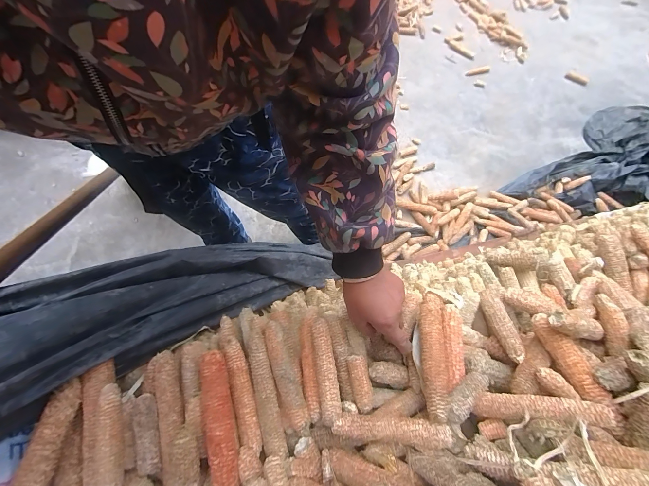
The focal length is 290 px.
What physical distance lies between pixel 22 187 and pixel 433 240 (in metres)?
1.730

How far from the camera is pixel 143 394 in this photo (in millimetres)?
369

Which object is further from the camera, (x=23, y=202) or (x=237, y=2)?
(x=23, y=202)

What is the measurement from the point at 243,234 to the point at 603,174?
1624 millimetres

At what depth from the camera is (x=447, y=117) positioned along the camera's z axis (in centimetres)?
159.5

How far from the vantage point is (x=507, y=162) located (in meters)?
1.428

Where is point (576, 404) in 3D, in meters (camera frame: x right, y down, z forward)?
(0.282, 0.180, 0.323)

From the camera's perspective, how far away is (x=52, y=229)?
0.515 m

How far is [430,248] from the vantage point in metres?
1.151

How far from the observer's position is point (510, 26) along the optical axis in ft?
6.253

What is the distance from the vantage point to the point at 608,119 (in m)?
1.597

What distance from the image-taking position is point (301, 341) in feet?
1.447

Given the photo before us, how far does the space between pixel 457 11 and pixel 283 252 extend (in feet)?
7.661

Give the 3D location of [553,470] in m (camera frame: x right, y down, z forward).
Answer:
(0.230, 0.229, 0.290)

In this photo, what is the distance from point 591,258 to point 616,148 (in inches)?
56.18

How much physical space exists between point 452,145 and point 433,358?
1357mm

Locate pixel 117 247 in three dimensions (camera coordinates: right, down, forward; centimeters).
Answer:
(-79.5, 1.8, 110.6)

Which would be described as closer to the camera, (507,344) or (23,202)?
(507,344)

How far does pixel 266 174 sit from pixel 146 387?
440mm

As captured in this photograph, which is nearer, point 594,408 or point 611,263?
point 594,408

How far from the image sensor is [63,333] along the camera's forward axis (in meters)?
0.335

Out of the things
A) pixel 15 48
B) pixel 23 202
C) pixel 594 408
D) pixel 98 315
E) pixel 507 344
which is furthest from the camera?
pixel 23 202

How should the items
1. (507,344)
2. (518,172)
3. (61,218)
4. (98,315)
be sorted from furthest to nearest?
(518,172), (61,218), (507,344), (98,315)
